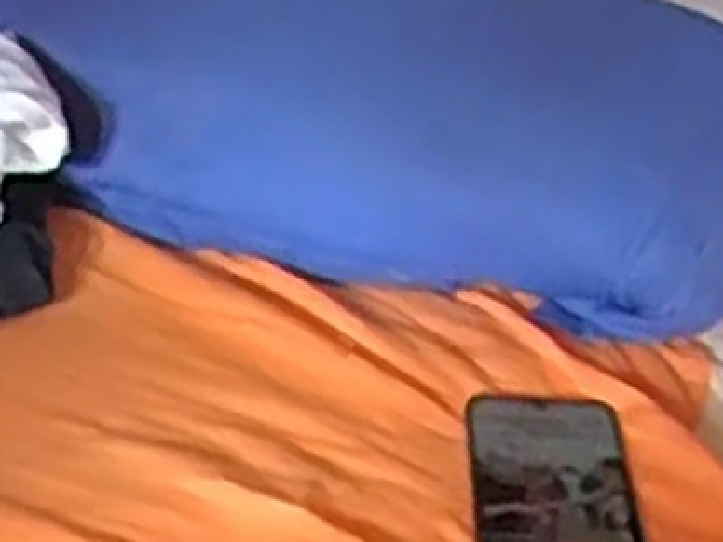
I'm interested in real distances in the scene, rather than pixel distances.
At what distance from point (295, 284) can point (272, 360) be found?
0.264ft

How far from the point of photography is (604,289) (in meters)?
0.87

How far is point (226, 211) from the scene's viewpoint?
961 mm

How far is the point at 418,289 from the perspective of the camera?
918 millimetres

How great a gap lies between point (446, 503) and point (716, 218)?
283 mm

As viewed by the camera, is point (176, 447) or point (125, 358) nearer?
point (176, 447)

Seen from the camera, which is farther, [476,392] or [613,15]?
[613,15]

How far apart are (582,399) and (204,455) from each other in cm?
20.5

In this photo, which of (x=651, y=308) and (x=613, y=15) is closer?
(x=651, y=308)

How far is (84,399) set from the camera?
782 mm

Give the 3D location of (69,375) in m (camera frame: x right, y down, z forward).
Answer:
(-0.157, 0.056, 0.803)

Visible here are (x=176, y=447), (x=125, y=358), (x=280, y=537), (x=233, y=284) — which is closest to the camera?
(x=280, y=537)

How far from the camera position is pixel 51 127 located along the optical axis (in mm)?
877

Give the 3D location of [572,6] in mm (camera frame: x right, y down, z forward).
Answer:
(140, -175, 992)

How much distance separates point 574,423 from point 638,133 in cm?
23.5

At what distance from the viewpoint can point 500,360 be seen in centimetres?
82.9

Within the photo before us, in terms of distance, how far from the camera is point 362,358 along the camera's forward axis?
822 millimetres

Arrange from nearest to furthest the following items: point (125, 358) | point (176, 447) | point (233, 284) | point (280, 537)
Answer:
point (280, 537) < point (176, 447) < point (125, 358) < point (233, 284)

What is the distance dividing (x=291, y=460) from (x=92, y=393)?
12.9 cm

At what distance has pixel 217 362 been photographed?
0.82 m

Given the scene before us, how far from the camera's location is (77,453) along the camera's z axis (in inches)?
28.91

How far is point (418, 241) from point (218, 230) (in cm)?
13.3

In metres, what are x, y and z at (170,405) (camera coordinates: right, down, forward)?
(-0.099, 0.070, 0.774)
